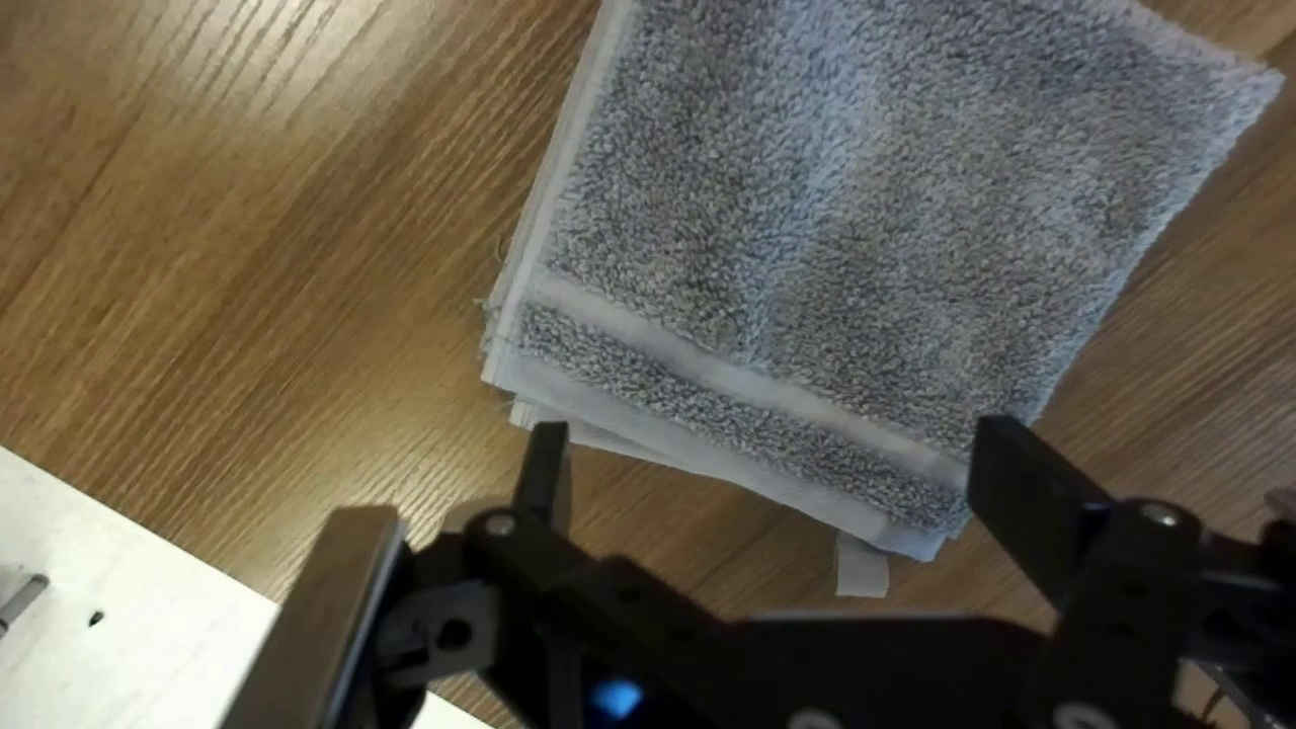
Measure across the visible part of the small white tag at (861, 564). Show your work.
True size: about 1.9 cm
Edge pixels: (834, 564), (888, 564)
Size in pixels = 888 - 834 = 54 px
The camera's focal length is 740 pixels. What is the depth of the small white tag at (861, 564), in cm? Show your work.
Depth = focal length * true size / size in pixels = 740 * 1.9 / 54 = 26.0 cm
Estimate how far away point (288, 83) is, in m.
0.211
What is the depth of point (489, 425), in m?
0.259
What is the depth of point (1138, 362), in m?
0.245
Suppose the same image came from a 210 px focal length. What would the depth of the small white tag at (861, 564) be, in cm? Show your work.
Depth = focal length * true size / size in pixels = 210 * 1.9 / 54 = 7.4 cm
